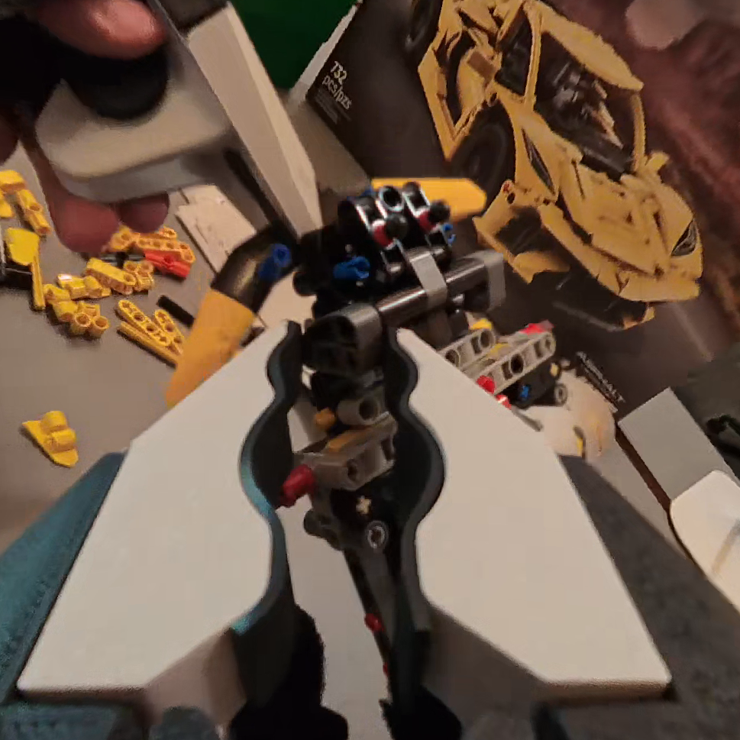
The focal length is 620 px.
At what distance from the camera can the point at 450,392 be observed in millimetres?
109

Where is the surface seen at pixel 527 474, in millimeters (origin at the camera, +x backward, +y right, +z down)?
(-91, 23, 16)

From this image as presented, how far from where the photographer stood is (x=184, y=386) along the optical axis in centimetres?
16.4

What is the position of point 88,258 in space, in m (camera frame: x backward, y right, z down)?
(-0.308, -0.142, -0.055)

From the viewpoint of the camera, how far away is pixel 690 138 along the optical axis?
40.4 cm

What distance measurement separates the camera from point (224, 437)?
9.7 centimetres

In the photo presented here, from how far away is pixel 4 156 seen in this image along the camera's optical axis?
189mm

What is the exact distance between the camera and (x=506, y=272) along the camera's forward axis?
49.2 cm

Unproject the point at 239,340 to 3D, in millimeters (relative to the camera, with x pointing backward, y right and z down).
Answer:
(-174, -37, -8)

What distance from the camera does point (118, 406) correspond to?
26.7 cm

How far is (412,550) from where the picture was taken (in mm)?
77

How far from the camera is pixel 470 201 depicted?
199 mm
